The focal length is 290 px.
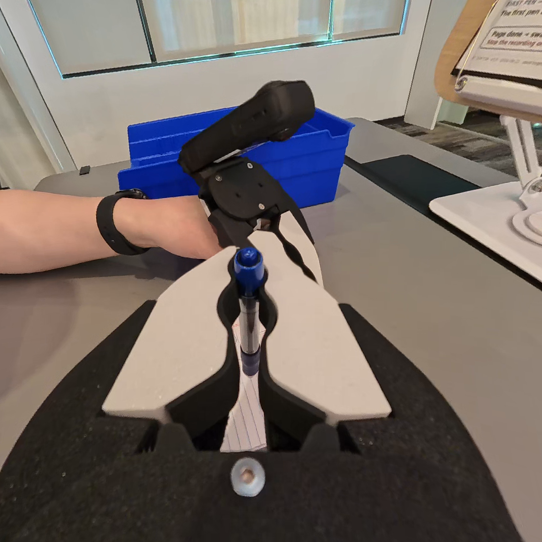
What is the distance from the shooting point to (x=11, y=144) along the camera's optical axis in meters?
2.032

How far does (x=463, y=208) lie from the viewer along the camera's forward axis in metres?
0.386

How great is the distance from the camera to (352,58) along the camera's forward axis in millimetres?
2762

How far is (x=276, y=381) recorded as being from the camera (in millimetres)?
69

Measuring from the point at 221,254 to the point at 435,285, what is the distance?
24.7 cm

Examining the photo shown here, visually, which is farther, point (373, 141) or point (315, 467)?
point (373, 141)

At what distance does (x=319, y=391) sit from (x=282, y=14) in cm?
319.4

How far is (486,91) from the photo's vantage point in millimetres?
274

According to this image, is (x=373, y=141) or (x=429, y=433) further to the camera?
(x=373, y=141)

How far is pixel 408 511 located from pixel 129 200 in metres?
0.293

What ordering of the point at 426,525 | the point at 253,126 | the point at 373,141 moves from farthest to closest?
the point at 373,141, the point at 253,126, the point at 426,525

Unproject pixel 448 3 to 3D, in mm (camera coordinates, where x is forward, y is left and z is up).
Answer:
(2582, -1466, 2240)

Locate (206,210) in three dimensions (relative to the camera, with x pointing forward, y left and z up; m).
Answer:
(0.237, 0.055, 0.050)

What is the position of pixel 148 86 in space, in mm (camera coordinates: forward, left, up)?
(2319, 1020, 1517)

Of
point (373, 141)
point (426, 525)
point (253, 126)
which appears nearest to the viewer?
point (426, 525)

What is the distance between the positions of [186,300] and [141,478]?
5.2cm

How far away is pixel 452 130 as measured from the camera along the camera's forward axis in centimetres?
296.2

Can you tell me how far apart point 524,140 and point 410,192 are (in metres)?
0.125

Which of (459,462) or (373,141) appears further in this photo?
(373,141)

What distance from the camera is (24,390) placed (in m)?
0.216

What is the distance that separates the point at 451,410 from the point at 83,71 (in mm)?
3029

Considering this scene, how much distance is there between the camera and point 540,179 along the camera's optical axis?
375 millimetres

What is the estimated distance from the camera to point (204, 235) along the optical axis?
10.08 inches
